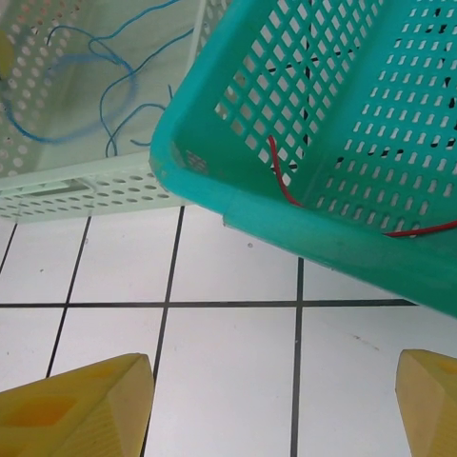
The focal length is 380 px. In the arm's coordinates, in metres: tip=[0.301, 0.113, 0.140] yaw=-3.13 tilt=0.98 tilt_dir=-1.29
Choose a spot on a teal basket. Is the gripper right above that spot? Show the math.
Teal basket: pixel (248, 205)
Where the gripper would land: (362, 396)
Gap right in the image ~ -0.018 m
Gap up in the image ~ 0.064 m
Image right, in the arm's axes = (cos(yaw), sin(yaw)) = (cos(-3.13), sin(-3.13)) = (-1.000, -0.012)
Image up, in the arm's axes = (-sin(yaw), cos(yaw)) = (0.012, -1.000)
Move = gap right * image right + gap up * image up = -0.018 * (-1.000, -0.012) + 0.064 * (0.012, -1.000) = (0.019, -0.064) m
New position = tip + move = (0.301, 0.113) + (0.019, -0.064) = (0.320, 0.049) m
Length of the move = sqrt(0.019**2 + (-0.064)**2) = 0.067 m
Lined up (within 0.02 m)? 0.067 >= 0.02, so no
